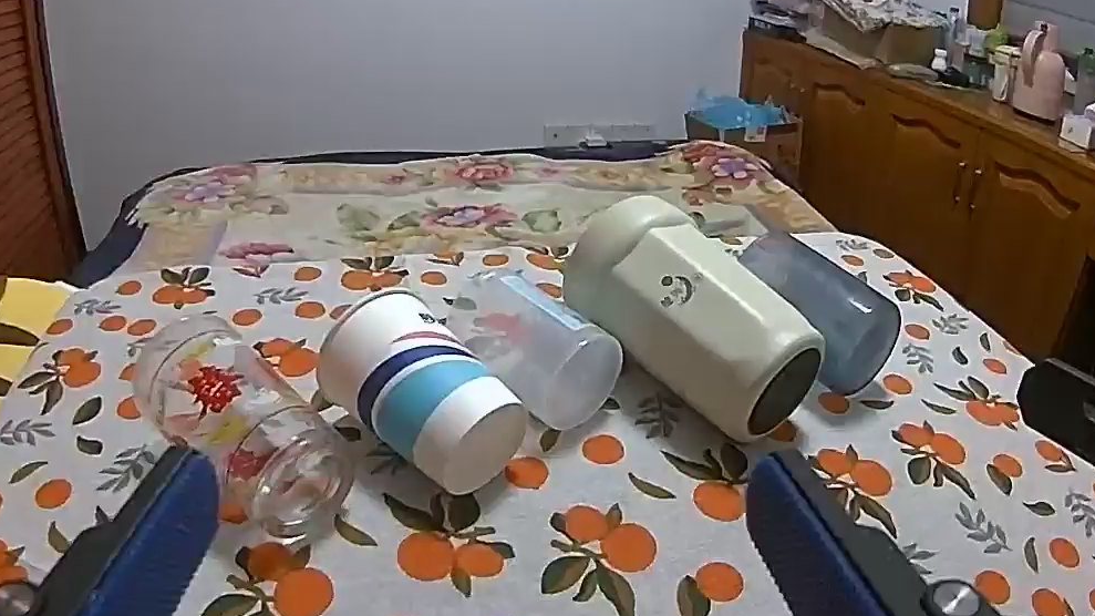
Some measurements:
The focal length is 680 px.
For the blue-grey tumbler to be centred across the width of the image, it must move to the left.
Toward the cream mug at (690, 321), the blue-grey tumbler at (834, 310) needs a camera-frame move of 10 centimeters to the left, 0 centimeters down and 3 centimeters back.
